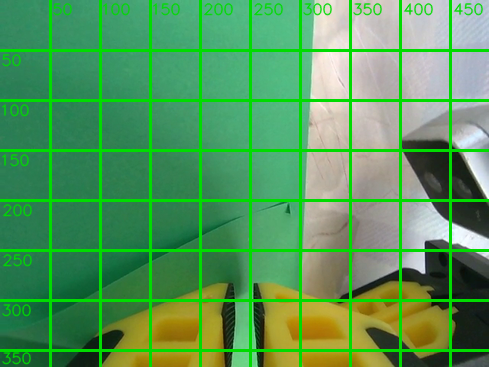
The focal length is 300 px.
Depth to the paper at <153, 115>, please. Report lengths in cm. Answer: About 6.8 cm.
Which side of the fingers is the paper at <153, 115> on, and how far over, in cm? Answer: Left: 2.0 cm.
